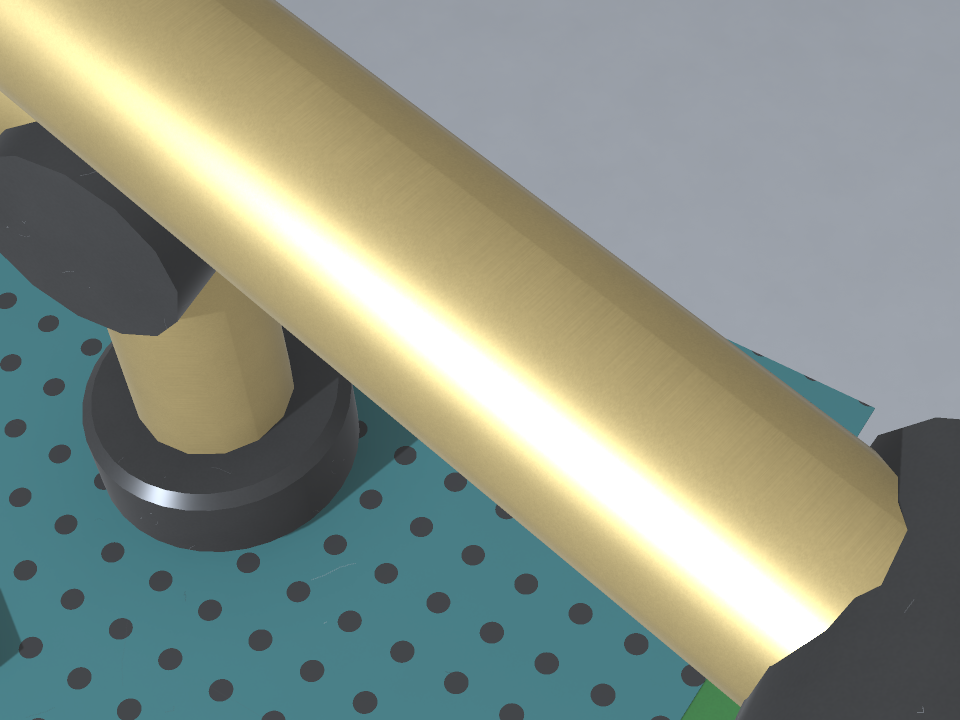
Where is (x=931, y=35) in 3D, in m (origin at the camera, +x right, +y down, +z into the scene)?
(0.436, -0.314, 1.740)

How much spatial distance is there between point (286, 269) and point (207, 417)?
0.229 metres

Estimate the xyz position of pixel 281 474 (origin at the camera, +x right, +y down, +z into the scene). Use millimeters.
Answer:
(-66, 38, 596)

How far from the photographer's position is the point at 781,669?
320mm

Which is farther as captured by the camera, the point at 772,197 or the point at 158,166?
the point at 772,197

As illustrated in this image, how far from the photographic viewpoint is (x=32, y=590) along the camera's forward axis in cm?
61.4

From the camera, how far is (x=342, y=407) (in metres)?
0.612

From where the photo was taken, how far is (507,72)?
68.41 inches

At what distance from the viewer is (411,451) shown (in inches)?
25.18

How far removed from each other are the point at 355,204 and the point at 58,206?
15.9 centimetres

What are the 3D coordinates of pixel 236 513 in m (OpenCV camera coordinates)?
(-0.081, 0.051, 0.596)

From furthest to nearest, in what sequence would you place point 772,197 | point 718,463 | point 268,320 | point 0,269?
1. point 772,197
2. point 0,269
3. point 268,320
4. point 718,463

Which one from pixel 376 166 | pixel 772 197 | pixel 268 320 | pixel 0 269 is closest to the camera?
pixel 376 166

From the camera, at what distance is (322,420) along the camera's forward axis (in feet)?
1.991

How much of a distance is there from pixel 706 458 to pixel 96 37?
0.517 feet

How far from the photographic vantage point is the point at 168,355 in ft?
1.824

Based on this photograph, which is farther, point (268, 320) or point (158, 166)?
point (268, 320)

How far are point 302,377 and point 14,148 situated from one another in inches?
6.41

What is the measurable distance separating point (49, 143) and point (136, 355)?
3.96 inches

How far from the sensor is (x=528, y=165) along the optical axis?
5.465 feet

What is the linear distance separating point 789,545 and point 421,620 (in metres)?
0.293

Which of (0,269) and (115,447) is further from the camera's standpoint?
(0,269)

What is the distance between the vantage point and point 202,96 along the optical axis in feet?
1.214
